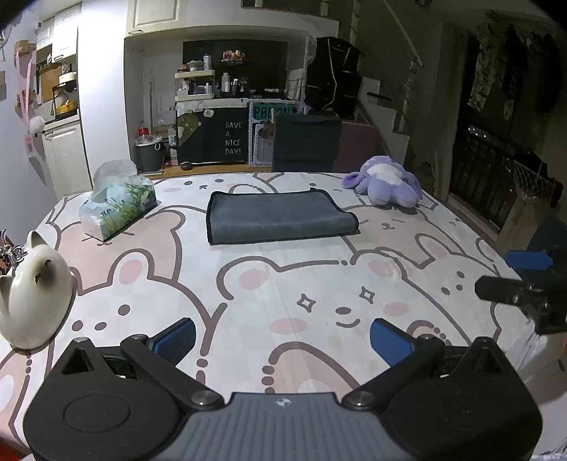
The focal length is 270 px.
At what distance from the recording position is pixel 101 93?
1.389 meters

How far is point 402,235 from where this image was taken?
1.796ft

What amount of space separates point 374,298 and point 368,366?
0.404ft

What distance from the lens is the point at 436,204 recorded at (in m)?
0.713

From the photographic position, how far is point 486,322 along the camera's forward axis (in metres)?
0.354

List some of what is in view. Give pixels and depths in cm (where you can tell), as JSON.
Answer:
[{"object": "dark grey towel", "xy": [278, 217], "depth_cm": 53.2}, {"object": "tissue pack", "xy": [119, 207], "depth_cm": 44.9}, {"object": "white cat figurine", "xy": [34, 296]}, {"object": "dark chair", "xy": [307, 142], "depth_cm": 129.4}, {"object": "purple plush toy", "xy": [385, 186], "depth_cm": 61.7}, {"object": "bunny-print cloth", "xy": [284, 284], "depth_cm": 40.1}]

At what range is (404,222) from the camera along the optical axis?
594mm

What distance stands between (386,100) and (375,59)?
404 millimetres

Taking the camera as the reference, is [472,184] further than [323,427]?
Yes

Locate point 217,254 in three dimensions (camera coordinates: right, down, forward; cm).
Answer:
(-11.1, -0.9, 44.4)

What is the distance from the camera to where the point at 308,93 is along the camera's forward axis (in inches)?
70.58

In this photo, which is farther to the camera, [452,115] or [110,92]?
[452,115]

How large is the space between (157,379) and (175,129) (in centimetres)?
230.2

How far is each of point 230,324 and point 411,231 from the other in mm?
457

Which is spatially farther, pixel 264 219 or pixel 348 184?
pixel 348 184

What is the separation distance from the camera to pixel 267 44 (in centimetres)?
180.4

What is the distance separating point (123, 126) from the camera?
1.630 m

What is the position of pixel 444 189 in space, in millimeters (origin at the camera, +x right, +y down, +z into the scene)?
(1897, -812, 2604)
